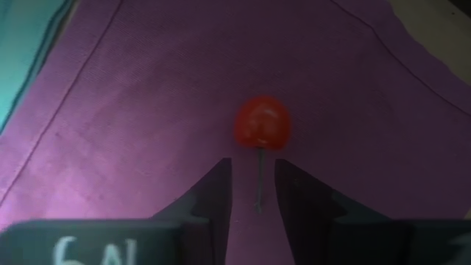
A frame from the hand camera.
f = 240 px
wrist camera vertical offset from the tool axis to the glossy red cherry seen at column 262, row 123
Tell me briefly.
Move 2.3 centimeters up.

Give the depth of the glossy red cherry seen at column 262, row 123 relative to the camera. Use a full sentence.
The glossy red cherry seen at column 262, row 123 sits about 10.0 centimeters away.

